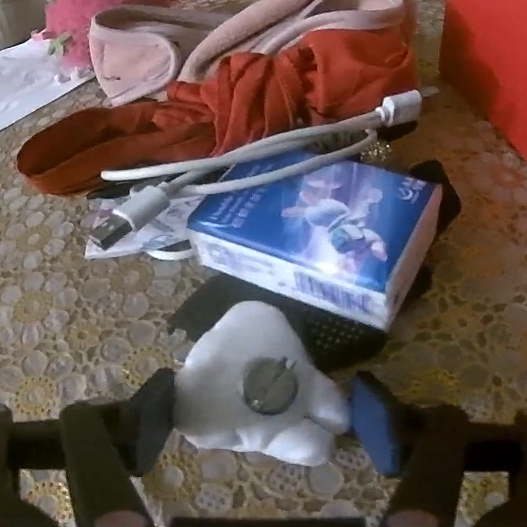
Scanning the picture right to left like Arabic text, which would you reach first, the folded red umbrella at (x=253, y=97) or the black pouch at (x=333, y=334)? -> the black pouch
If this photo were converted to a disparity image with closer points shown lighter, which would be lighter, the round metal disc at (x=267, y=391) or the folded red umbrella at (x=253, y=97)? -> the round metal disc
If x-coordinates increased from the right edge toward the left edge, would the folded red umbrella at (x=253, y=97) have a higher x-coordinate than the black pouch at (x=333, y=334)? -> yes
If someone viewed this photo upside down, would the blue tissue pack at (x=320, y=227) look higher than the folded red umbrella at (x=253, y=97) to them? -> yes
